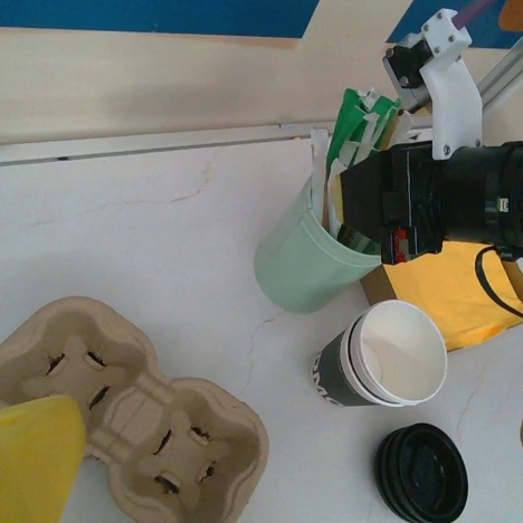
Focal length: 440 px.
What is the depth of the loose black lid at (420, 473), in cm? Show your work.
Actual size ≈ 9.4 cm
Opposite edges: (374, 473), (466, 473)
Apparent size = 466 - 374 = 92 px
Depth = focal length × actual size / apparent size = 440 × 9.4 / 92 = 45.0 cm
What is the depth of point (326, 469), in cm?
43.5
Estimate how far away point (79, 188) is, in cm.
46.2
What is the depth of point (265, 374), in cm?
45.3
